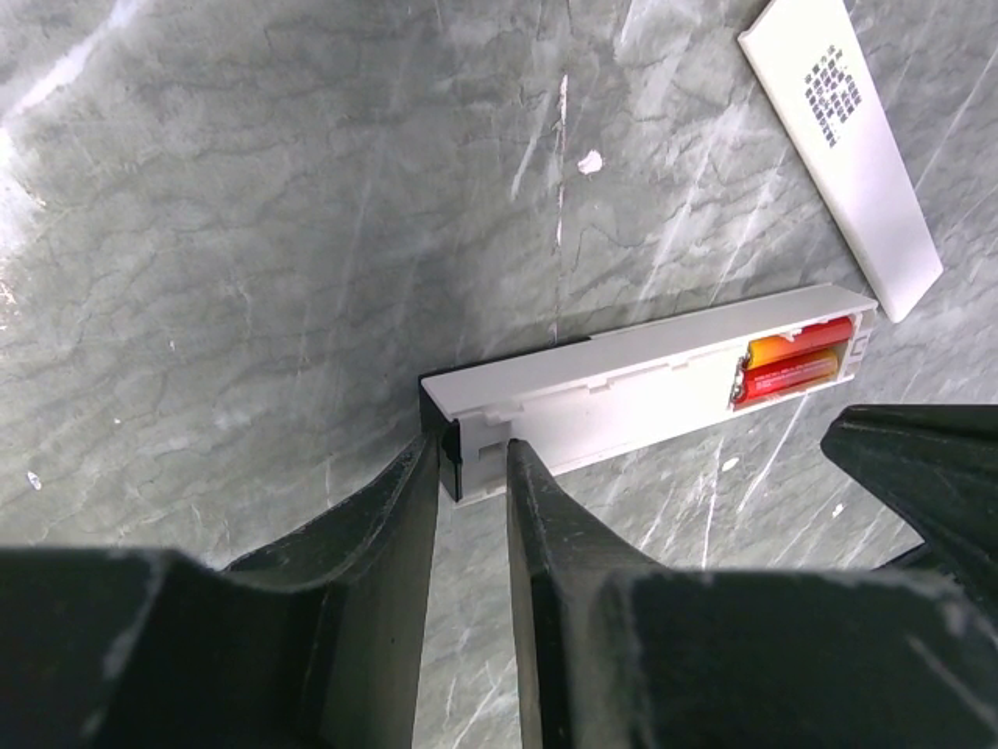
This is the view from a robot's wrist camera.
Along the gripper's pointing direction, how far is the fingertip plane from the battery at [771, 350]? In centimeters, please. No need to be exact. 4 cm or so.
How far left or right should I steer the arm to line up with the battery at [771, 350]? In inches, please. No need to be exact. Estimate: 3 in right.
